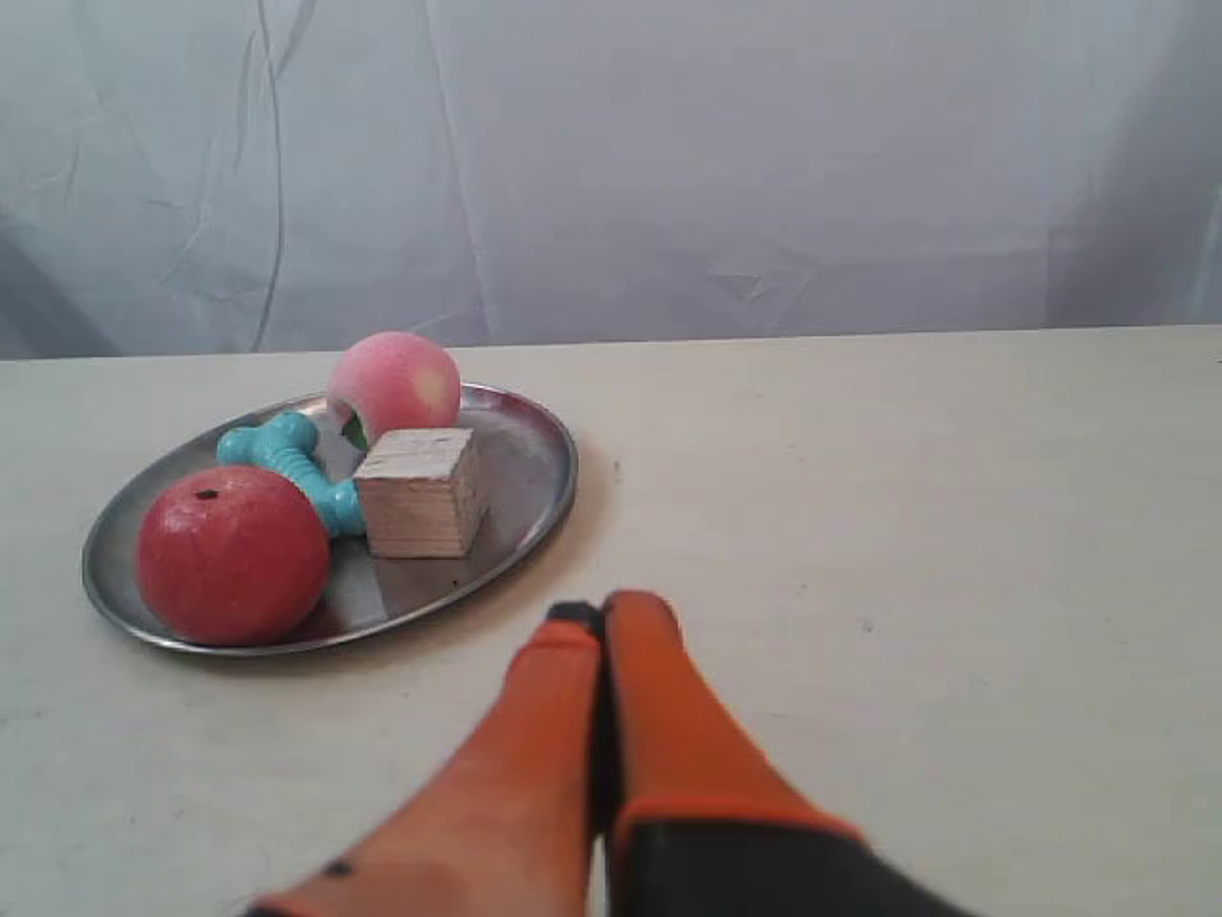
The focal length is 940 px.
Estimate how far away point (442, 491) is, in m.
0.471
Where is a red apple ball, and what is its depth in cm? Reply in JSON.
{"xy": [231, 554], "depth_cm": 41.3}
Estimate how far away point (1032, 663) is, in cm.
39.1
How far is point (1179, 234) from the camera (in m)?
0.740
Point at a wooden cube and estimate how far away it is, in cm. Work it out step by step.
Pixel: (417, 490)
Opposite edges: (419, 428), (419, 558)
Apparent size = 558 - 428 = 130 px
Actual size ≈ 7.0 cm
Distance from the camera = focal length * actual size / apparent size = 940 * 7.0 / 130 = 50.6 cm
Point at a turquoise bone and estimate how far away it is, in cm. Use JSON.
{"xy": [289, 457], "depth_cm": 55.3}
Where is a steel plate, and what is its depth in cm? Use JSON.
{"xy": [526, 501], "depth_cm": 53.1}
